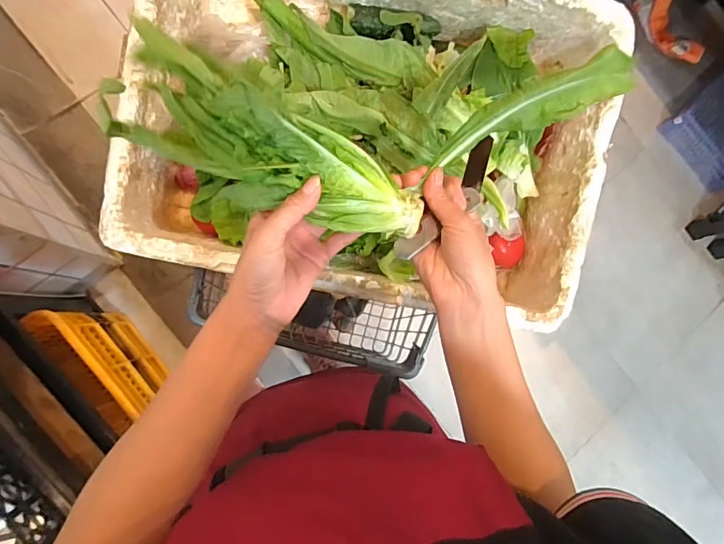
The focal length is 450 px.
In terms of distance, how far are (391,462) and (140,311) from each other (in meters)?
1.21

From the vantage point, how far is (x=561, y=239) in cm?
53.5

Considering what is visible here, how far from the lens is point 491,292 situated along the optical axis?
35.2 centimetres

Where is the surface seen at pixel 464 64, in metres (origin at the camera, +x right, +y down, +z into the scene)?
(0.113, -0.229, 0.497)

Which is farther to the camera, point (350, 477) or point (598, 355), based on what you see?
point (598, 355)

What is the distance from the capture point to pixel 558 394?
4.835ft

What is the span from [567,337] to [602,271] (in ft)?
0.92

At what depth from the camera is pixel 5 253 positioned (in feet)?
2.62

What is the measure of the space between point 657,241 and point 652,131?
0.39 meters

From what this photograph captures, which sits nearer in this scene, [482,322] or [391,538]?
[391,538]

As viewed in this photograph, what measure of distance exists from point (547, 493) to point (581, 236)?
289 mm

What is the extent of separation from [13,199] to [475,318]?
0.89 meters

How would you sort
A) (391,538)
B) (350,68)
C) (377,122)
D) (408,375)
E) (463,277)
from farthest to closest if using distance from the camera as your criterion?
(408,375)
(350,68)
(377,122)
(463,277)
(391,538)

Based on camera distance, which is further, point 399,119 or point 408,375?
point 408,375

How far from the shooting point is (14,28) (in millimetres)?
1278

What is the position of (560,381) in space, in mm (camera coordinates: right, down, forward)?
(649, 358, 1476)

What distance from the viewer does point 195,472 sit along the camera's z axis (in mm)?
329

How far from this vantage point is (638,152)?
1.60 meters

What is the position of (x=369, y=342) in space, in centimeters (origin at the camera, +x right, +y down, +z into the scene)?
(1.6, 14.4, 91.9)

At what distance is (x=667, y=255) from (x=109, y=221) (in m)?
1.76

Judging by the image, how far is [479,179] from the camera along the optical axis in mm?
387

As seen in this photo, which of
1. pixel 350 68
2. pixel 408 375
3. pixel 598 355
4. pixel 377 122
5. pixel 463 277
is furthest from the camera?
pixel 598 355

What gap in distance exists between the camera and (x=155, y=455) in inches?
12.32
